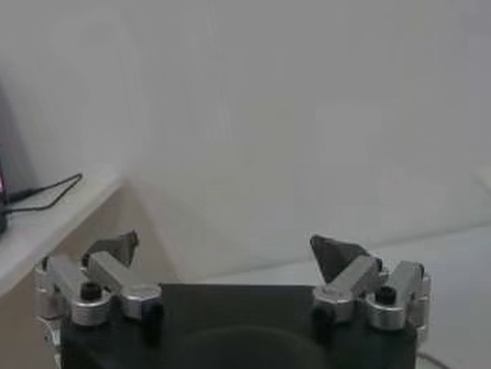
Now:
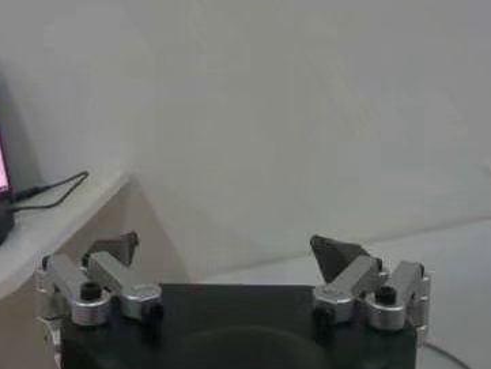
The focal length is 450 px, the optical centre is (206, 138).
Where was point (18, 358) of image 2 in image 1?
[9, 360]
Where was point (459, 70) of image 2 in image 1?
[452, 78]
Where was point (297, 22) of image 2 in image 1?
[292, 28]
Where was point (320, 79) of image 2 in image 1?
[315, 85]
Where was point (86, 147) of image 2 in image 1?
[80, 150]
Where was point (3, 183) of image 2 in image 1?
out of view
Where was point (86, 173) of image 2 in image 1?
[80, 175]
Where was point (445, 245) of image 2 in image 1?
[437, 252]
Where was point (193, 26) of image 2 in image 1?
[189, 30]
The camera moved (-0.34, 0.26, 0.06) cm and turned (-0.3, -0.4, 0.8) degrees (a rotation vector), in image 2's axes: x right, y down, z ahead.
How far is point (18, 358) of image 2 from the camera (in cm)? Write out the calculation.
Same point in image 1: (9, 360)
Lens distortion: small
Corrected for the turn = (9, 360) rotated by (0.3, 0.4, -0.8) degrees = (16, 359)
Parallax in x = 16 - 18 = -2 px, too small to triangulate
Depth by eye ≈ 86.7 cm
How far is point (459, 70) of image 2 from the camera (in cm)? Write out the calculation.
Same point in image 1: (452, 78)
Lens distortion: small
Corrected for the turn = (452, 78) rotated by (0.3, 0.4, -0.8) degrees = (455, 72)
Parallax in x = 455 - 459 = -4 px, too small to triangulate
Depth by eye ≈ 59.6 cm
